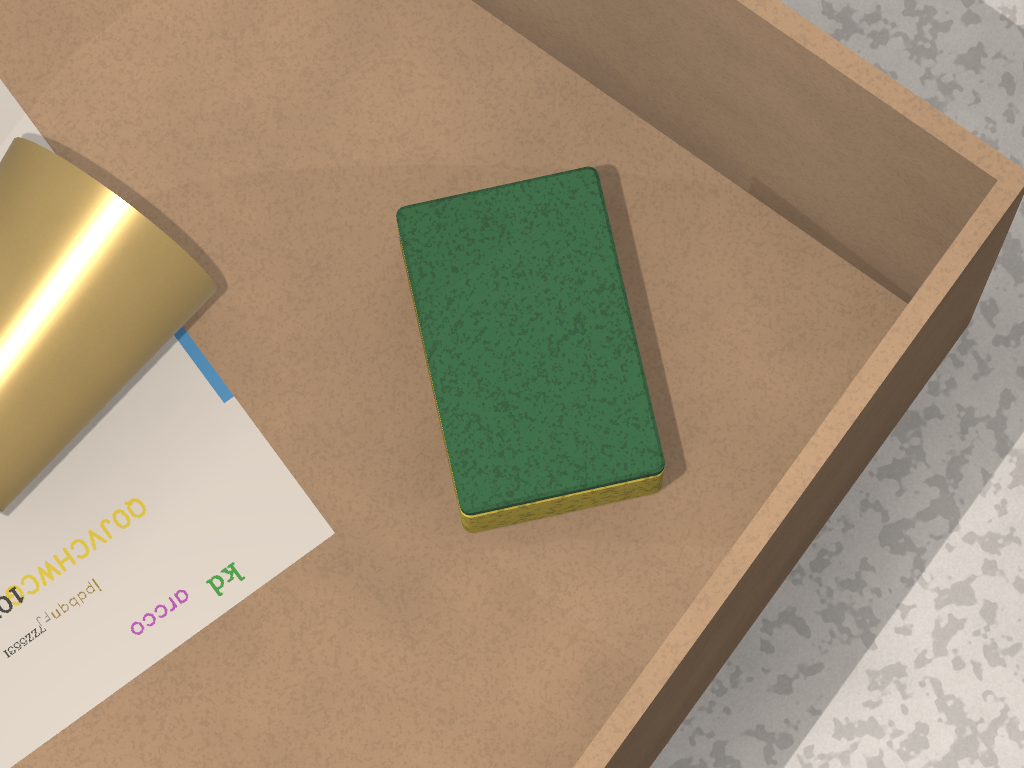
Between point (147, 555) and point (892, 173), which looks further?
point (147, 555)

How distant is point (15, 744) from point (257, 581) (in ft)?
0.260

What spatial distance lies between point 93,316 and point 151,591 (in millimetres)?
88

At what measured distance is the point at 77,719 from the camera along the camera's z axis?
4.037ft

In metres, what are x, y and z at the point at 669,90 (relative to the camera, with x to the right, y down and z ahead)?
(0.042, -0.079, 1.214)

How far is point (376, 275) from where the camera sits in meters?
1.254

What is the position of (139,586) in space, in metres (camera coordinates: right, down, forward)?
(-0.102, 0.055, 1.237)

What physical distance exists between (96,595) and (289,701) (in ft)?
0.199

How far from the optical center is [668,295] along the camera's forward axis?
1252 millimetres

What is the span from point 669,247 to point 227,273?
0.123 meters

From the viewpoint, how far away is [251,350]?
125.0 cm

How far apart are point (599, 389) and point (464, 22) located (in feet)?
0.404

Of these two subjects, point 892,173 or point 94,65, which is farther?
point 94,65

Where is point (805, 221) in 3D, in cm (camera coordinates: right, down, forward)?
(8.1, -4.5, 124.4)

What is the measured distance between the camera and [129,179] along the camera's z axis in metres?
1.260

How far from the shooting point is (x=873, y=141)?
112.7 cm

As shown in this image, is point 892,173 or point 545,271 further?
point 545,271

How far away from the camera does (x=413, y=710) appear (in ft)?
4.036

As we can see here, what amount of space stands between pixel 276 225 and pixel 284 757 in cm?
14.9

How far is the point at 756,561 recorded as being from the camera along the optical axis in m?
1.079

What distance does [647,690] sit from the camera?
1062mm
